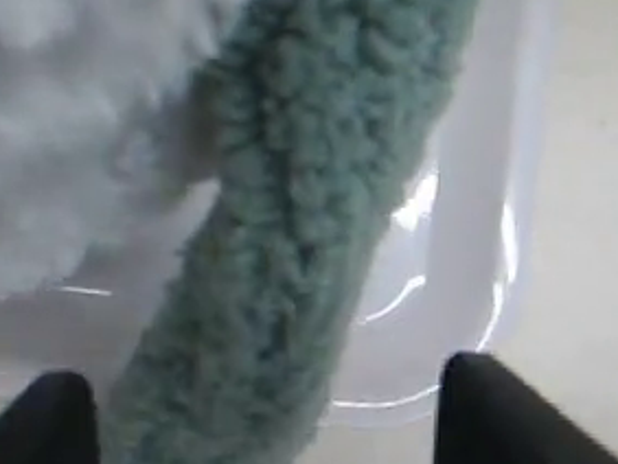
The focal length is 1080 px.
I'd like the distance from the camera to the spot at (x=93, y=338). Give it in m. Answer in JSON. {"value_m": 0.212}
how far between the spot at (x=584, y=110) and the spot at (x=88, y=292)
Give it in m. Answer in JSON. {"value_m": 0.115}
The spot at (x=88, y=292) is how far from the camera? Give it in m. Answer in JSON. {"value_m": 0.212}
